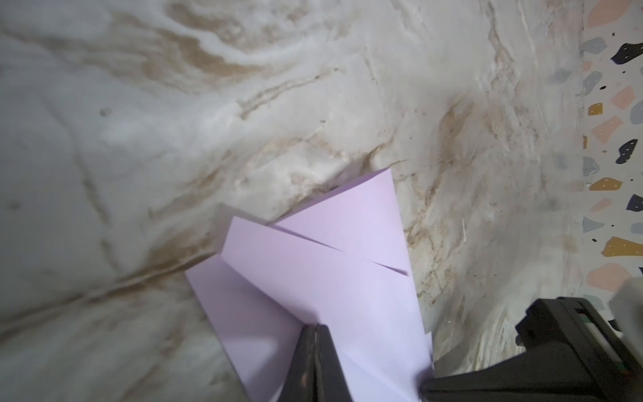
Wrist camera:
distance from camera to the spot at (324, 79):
0.101 meters.
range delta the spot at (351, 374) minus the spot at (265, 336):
0.024 meters.
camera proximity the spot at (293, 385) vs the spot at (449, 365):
The spot at (293, 385).
